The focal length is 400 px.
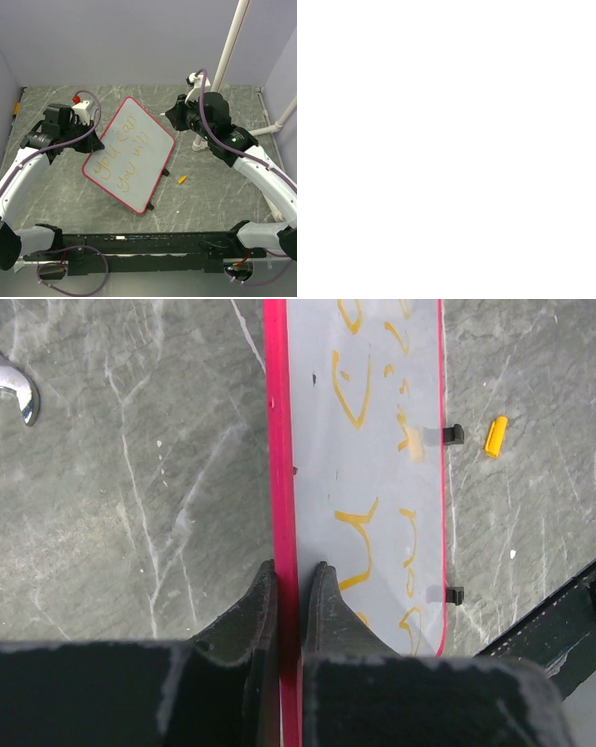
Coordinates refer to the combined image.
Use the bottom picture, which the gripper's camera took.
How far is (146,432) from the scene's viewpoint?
0.984 feet

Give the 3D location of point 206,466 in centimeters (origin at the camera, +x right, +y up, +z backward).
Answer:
(-7.0, 4.4, -31.5)

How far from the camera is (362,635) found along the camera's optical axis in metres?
0.082

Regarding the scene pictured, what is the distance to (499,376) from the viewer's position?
1.332 ft

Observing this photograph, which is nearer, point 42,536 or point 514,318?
point 42,536

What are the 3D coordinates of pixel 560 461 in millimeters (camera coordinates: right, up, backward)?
(299, 70, -440)

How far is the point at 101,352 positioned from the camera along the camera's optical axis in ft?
0.945

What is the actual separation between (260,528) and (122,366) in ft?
0.507

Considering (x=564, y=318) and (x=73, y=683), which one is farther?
(x=564, y=318)

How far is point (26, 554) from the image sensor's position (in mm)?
280

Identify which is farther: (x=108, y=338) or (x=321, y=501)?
(x=108, y=338)

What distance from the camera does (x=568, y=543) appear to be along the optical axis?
45.1cm

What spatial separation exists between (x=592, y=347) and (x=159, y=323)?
0.473 meters

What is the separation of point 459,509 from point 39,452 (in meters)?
0.359

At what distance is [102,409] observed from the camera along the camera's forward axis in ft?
0.952

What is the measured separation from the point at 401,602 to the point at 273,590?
0.134 m

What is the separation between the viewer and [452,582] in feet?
1.307
